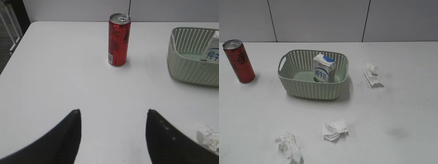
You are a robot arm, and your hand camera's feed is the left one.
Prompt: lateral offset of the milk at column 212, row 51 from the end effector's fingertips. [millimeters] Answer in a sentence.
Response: To line the gripper up with the milk at column 212, row 51, it needs to move 272 millimeters to the right.

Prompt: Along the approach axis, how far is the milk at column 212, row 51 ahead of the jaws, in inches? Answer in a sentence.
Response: In the gripper's forward direction, the gap from the tips to the milk at column 212, row 51 measures 13.9 inches.

